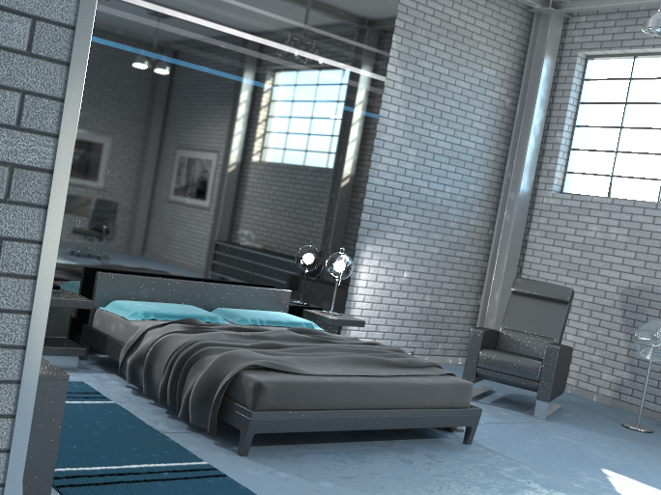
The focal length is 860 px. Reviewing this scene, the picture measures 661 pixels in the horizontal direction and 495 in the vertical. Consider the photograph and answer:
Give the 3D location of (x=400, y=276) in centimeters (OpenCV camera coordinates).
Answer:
(71, 29, 871)

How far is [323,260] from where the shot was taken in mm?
7839

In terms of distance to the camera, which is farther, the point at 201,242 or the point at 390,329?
the point at 390,329

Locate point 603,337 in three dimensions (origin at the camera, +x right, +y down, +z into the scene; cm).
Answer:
(269, 89, 861)

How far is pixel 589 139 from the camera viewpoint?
9200mm

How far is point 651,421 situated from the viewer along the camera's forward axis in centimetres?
802

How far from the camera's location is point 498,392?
26.6 feet

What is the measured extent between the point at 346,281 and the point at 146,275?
2094mm

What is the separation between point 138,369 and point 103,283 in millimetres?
1093

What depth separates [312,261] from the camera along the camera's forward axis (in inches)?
306

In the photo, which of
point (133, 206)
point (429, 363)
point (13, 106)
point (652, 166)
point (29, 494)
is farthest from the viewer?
point (652, 166)

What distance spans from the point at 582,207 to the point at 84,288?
517cm

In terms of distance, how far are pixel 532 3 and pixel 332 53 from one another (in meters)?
2.64

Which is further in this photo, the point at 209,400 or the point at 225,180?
the point at 225,180

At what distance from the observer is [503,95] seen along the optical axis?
9.30 m

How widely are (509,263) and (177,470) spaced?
229 inches

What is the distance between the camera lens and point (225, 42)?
6.88m

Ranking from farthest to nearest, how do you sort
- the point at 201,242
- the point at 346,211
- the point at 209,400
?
the point at 346,211 > the point at 201,242 > the point at 209,400

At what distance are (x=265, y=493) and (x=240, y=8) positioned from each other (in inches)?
166

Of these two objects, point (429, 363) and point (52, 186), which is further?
point (429, 363)

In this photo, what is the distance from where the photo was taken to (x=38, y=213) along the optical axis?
5.52 feet

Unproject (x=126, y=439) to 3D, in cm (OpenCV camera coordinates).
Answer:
(-109, 103, 452)

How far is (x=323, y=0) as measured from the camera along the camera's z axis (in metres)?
7.43
